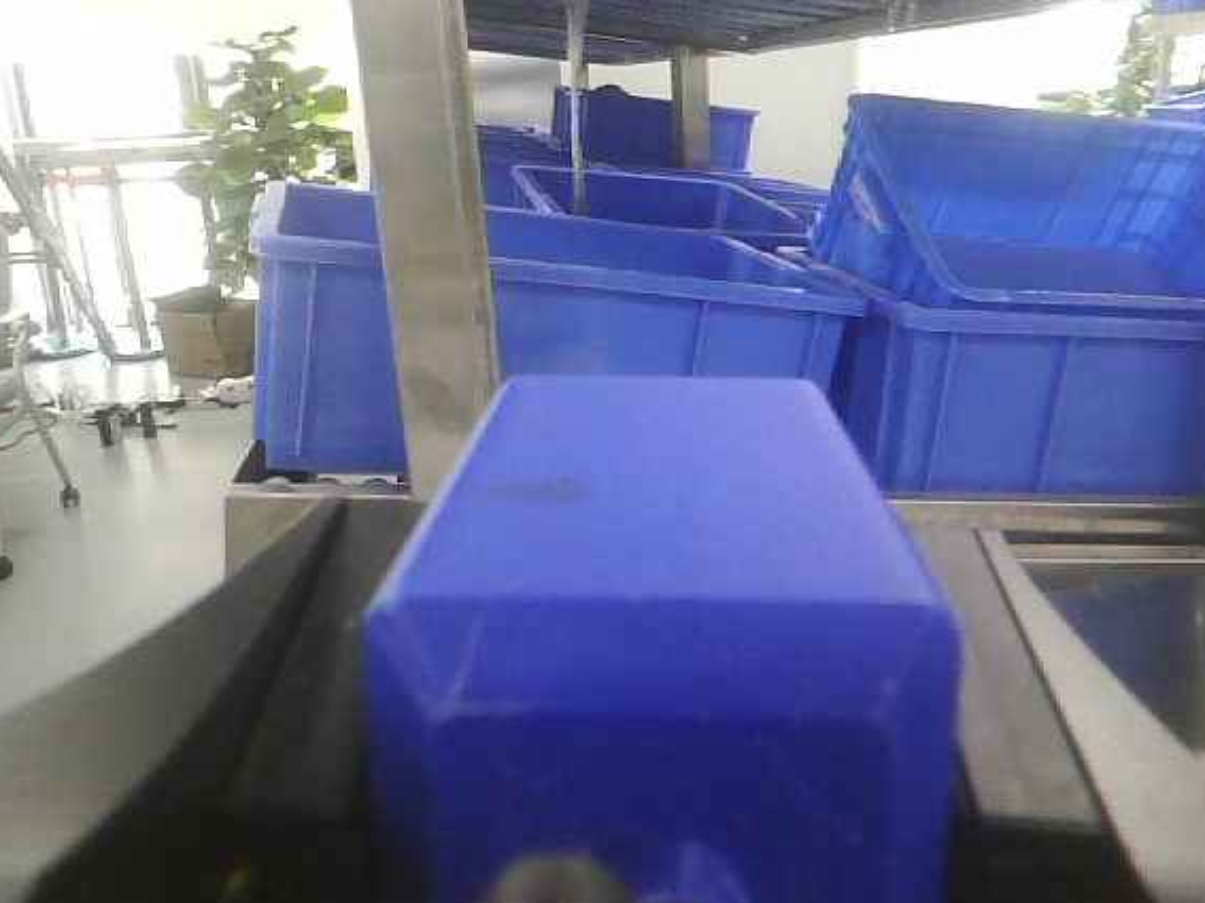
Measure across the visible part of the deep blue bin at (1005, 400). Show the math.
Physical size ≈ 14.9 cm
Edge pixels: (993, 491), (1018, 314)
Apparent size = √((1018 - 993)² + (491 - 314)²) = 179 px
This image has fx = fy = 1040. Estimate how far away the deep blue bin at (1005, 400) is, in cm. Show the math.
Distance = focal length · physical size / apparent size = 1040 · 14.9 / 179 = 86.6 cm
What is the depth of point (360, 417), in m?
0.764
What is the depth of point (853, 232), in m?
0.990
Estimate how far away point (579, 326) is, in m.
0.797
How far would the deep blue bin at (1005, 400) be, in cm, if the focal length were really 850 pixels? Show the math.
Distance = focal length · physical size / apparent size = 850 · 14.9 / 179 = 70.8 cm
